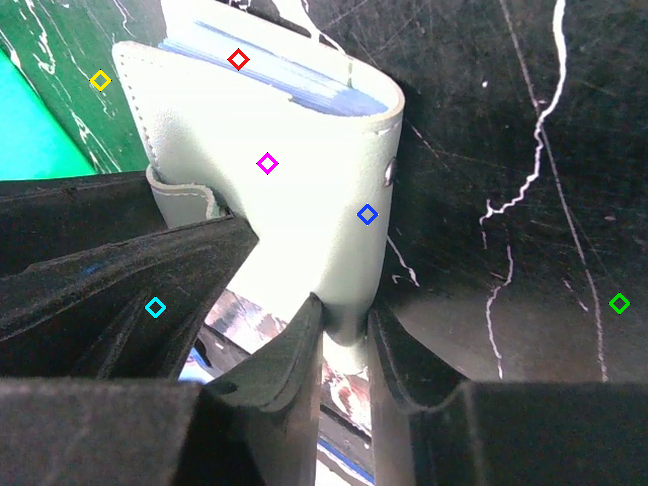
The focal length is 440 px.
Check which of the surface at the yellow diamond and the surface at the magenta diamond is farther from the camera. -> The surface at the yellow diamond.
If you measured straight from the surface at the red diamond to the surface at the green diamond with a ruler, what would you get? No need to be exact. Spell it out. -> Ten centimetres.
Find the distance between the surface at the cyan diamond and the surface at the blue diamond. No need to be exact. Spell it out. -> Six centimetres.
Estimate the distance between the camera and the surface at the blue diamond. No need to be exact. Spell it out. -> Ten centimetres.
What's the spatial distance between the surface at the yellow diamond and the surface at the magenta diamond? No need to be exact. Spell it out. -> Thirteen centimetres.
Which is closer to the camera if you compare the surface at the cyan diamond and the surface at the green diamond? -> The surface at the green diamond.
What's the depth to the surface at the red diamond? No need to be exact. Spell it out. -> Eleven centimetres.
